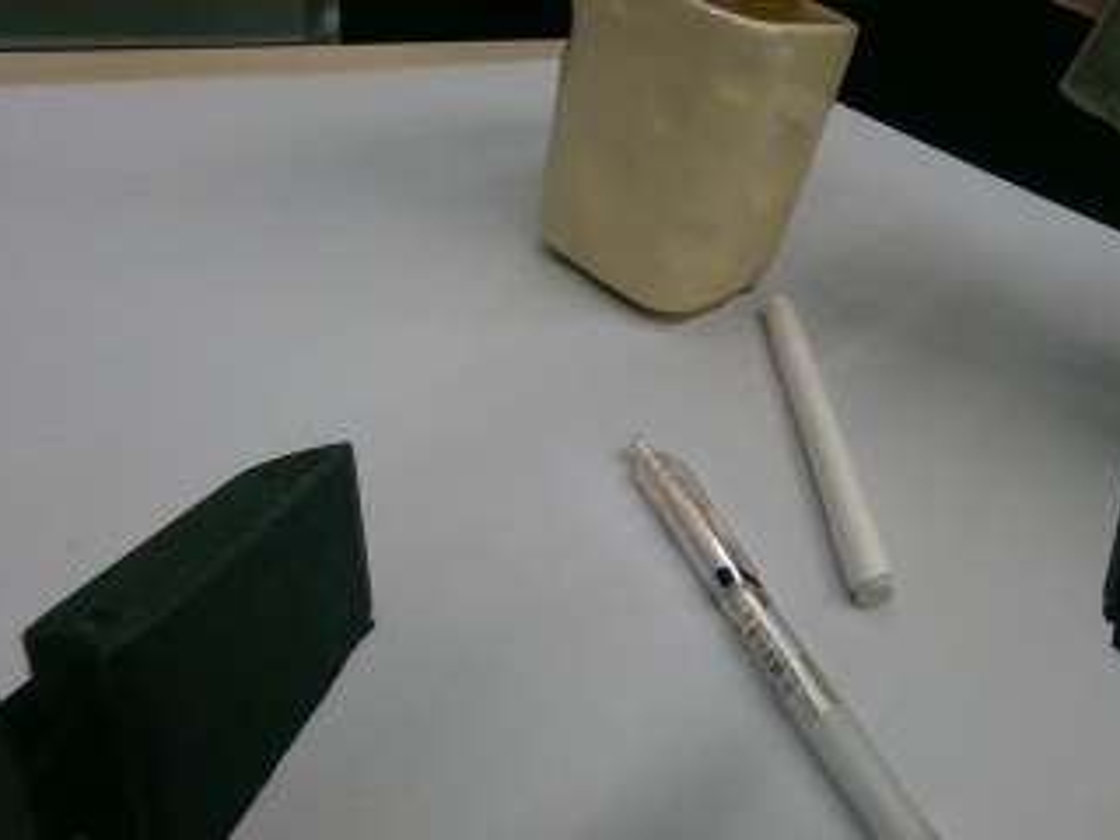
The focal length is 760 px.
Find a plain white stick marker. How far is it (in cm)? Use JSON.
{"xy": [852, 523], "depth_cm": 21.8}
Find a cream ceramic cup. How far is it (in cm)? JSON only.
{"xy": [698, 89], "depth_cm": 23.7}
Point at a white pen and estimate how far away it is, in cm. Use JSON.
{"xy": [855, 764], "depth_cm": 16.3}
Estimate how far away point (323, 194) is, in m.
0.31
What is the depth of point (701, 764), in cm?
16.5
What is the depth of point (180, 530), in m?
0.07
